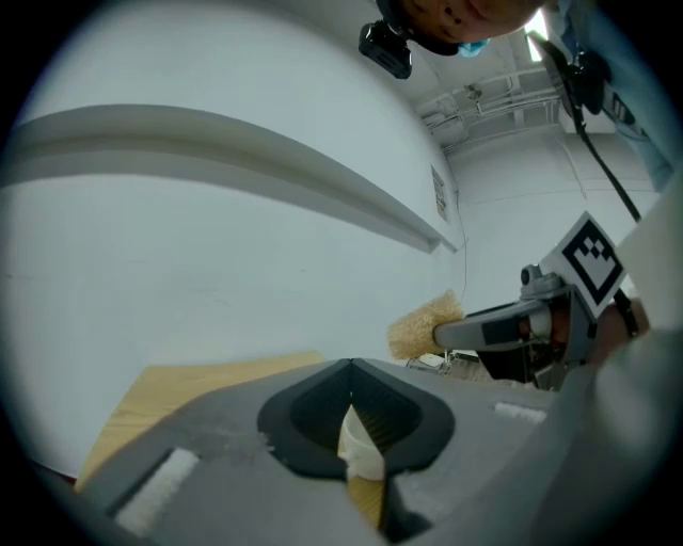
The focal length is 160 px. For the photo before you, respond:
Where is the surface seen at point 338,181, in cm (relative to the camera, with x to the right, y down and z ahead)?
(-2.7, -42.9, 66.5)

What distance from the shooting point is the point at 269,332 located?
0.540 m

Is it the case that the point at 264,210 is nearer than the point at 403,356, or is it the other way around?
the point at 403,356

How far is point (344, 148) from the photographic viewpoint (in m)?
0.549

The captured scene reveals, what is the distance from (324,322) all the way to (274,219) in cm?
47.7

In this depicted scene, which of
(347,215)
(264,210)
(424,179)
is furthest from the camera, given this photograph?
(424,179)

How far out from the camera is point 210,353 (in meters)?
0.405

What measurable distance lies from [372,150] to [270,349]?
0.991 meters

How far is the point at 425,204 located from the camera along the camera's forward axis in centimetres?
102.5

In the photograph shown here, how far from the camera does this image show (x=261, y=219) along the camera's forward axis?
51.8 cm

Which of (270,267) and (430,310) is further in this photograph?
(270,267)

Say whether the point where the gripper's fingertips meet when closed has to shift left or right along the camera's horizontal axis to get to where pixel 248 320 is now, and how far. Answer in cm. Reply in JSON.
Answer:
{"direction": "left", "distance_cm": 33.9}

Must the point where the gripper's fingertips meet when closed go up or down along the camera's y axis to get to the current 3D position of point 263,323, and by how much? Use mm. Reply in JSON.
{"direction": "down", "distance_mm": 116}

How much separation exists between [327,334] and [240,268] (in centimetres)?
45.6

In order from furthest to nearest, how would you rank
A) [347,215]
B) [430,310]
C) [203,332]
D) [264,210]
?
1. [347,215]
2. [264,210]
3. [203,332]
4. [430,310]

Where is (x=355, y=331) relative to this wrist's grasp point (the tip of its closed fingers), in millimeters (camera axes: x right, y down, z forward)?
(50, 238, 714)

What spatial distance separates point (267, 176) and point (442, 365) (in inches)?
65.35

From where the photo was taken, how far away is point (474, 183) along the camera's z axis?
167.2 cm

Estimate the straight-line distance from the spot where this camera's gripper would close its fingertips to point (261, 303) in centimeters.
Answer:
51.4

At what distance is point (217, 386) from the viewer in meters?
0.296

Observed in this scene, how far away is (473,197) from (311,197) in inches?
89.70

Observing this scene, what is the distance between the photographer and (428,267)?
141.6cm

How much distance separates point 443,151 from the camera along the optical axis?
63.94 inches

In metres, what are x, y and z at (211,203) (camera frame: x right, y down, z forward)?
(-0.429, -0.237, 0.405)

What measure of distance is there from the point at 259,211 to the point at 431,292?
1575 millimetres

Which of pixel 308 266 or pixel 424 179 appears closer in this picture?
pixel 308 266

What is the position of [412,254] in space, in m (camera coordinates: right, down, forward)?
(0.530, -0.173, 1.201)
